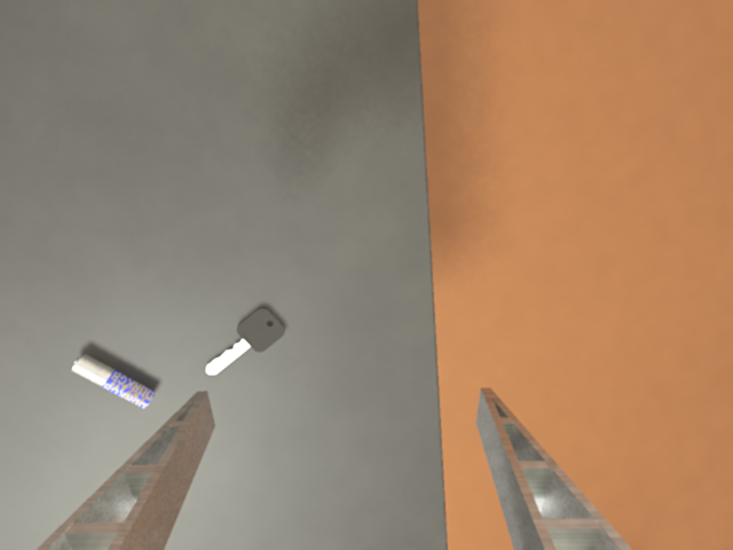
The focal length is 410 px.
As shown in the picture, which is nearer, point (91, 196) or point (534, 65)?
point (91, 196)

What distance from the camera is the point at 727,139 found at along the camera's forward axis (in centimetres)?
132.7

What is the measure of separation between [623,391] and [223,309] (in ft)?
5.545

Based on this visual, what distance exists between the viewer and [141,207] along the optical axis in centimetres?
21.9

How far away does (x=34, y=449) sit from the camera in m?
0.240

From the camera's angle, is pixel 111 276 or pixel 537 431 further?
pixel 537 431

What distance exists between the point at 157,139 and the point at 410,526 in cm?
31.7

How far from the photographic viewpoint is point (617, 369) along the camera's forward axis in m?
1.480

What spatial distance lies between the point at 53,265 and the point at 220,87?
0.425ft

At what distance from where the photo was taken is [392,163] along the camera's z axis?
0.241 meters

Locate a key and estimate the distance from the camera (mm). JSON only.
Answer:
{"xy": [251, 337], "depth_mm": 247}

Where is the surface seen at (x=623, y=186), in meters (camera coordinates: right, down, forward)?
(0.813, -0.281, 1.292)

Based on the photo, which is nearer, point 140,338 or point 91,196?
point 91,196

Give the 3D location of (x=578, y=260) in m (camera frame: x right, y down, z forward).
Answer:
(0.691, -0.047, 1.328)

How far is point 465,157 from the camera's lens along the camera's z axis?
1162 millimetres

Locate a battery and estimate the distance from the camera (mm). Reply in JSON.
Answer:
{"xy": [112, 380], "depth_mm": 230}

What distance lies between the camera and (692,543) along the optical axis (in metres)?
1.829

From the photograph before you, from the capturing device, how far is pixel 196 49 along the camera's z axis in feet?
0.676

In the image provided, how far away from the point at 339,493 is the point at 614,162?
1348 mm
